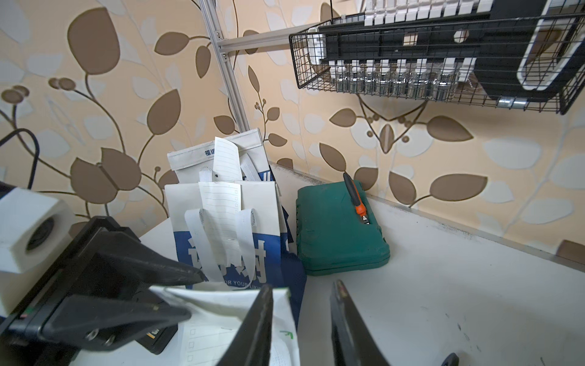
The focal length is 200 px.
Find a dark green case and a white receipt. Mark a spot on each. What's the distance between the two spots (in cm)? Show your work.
Dark green case: pixel (340, 244), depth ~ 44.3 cm
White receipt: pixel (226, 158), depth ~ 42.3 cm
Offset in the image plane ~ 29.5 cm
Depth offset = 44.3 - 42.3 = 2.0 cm
Straight-line distance = sqrt(offset in the image plane**2 + depth offset**2) = sqrt(29.5**2 + 2.0**2) = 29.6 cm
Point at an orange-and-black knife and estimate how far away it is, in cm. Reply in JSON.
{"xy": [356, 201], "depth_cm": 50.0}
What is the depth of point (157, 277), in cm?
19.0
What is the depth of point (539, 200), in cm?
40.4
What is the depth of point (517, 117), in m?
0.36
